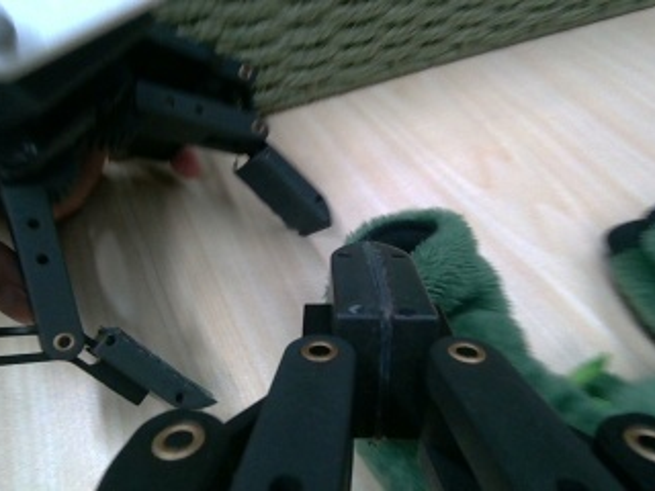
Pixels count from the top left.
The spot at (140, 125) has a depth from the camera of 15cm.
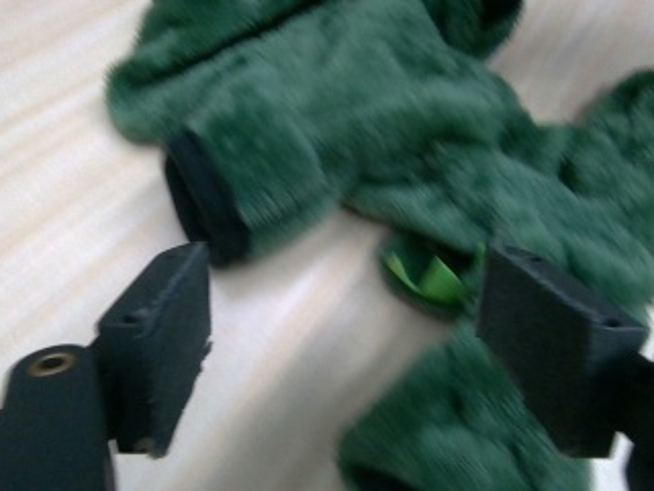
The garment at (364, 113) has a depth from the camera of 15cm.
